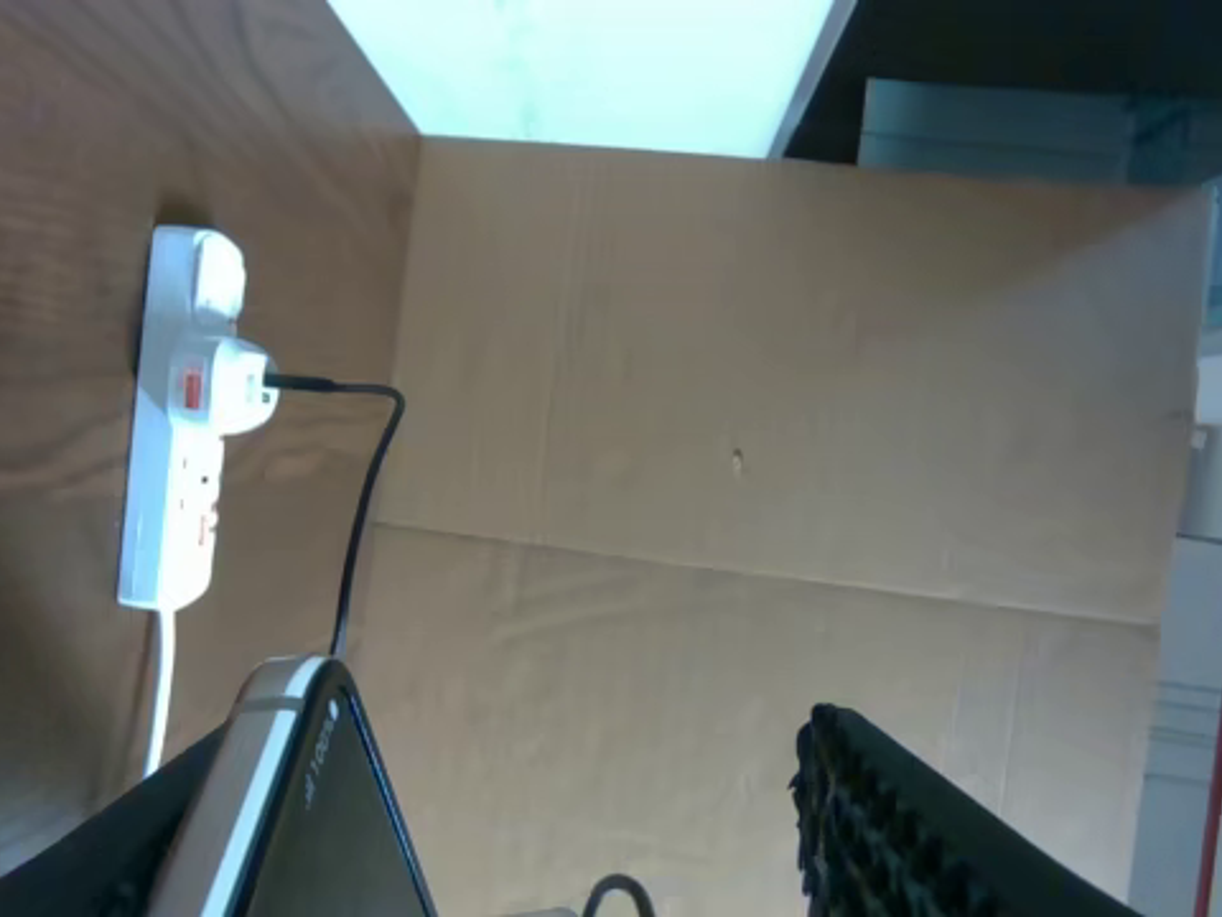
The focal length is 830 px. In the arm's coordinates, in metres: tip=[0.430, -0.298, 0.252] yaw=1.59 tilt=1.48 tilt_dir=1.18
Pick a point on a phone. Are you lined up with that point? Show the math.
Phone: pixel (291, 844)
Spot straight below the gripper: (373, 731)
Offset right in the picture ~ -0.017 m
Offset up in the picture ~ 0.013 m (measured in the arm's xy plane; from this camera angle, the point appears below the landing spot)
Picture right, in the arm's axes = (cos(yaw), sin(yaw)) = (cos(1.59), sin(1.59)) = (-0.019, 1.000)
Picture up, in the arm's axes = (-sin(yaw), cos(yaw)) = (-1.000, -0.019)
Move = offset right * picture right + offset up * picture up = -0.017 * (-0.019, 1.000) + 0.013 * (-1.000, -0.019) = (-0.013, -0.017) m
Target = tip + move = (0.430, -0.298) + (-0.013, -0.017) = (0.417, -0.315) m
Distance to move = sqrt((-0.013)**2 + (-0.017)**2) = 0.021 m
Lined up (within 0.02 m)? 0.021 >= 0.02, so no
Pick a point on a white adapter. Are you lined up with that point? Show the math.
White adapter: pixel (207, 398)
Spot straight below the gripper: (373, 731)
Offset right in the picture ~ 0.235 m (measured in the arm's xy plane; from this camera angle, the point appears left of the landing spot)
Offset up in the picture ~ -0.205 m (measured in the arm's xy plane; from this camera angle, the point appears above the landing spot)
Picture right, in the arm's axes = (cos(yaw), sin(yaw)) = (cos(1.59), sin(1.59)) = (-0.019, 1.000)
Picture up, in the arm's axes = (-sin(yaw), cos(yaw)) = (-1.000, -0.019)
Move = offset right * picture right + offset up * picture up = 0.235 * (-0.019, 1.000) + (-0.205) * (-1.000, -0.019) = (0.201, 0.239) m
Target = tip + move = (0.430, -0.298) + (0.201, 0.239) = (0.631, -0.059) m
Distance to move = sqrt(0.201**2 + 0.239**2) = 0.312 m
Lined up (within 0.02 m)? 0.312 >= 0.02, so no
